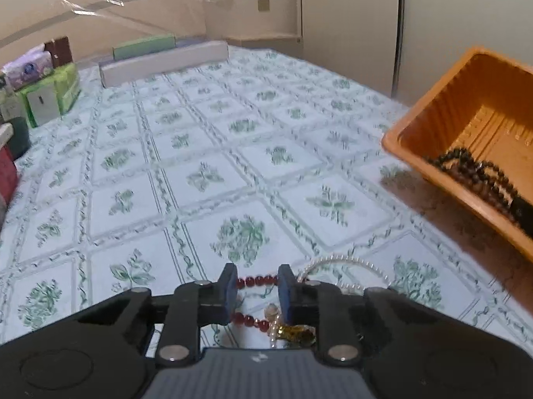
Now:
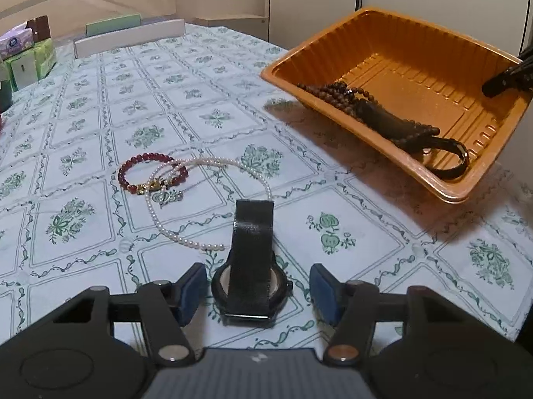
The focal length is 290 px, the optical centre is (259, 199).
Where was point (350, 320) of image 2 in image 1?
on the gripper
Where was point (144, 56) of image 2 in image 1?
[189, 88]
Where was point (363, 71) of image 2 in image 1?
[478, 130]
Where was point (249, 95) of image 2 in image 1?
[354, 159]
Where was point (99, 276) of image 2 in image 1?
out of view
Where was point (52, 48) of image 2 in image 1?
[75, 74]
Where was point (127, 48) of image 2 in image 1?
[164, 75]
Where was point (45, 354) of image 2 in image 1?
on the gripper
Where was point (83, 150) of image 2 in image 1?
[144, 257]
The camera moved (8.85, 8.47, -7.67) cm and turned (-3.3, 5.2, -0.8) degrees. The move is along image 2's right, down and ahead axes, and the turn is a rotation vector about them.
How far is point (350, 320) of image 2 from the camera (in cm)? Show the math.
Match in image 1: it moves with the camera, so can't triangulate
Depth by eye ≈ 7.3 cm
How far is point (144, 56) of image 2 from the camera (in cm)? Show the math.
Match in image 1: (189, 88)
Lens distortion: too large to triangulate
Depth by eye ≈ 59.7 cm
